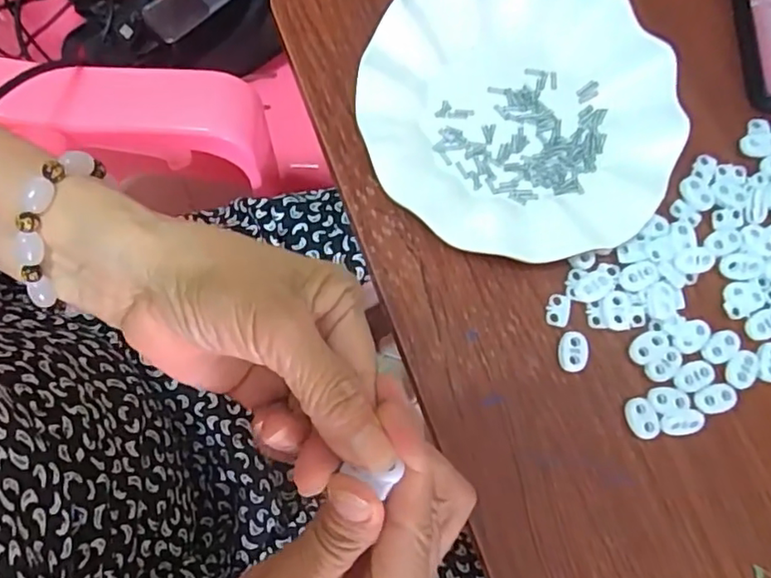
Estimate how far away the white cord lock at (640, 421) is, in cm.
33.4
